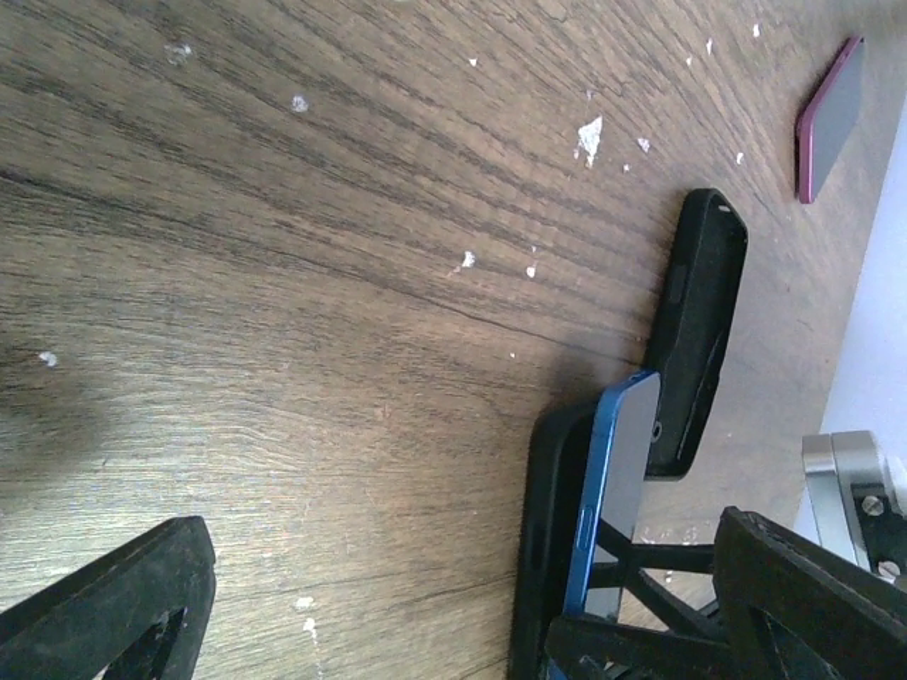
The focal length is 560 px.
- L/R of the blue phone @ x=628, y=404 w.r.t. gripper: Right
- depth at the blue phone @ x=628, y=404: 210 millimetres
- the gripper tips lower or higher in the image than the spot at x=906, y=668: Higher
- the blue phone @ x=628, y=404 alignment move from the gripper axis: Right: 63 millimetres; down: 37 millimetres
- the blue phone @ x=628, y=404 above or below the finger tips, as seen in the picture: Above
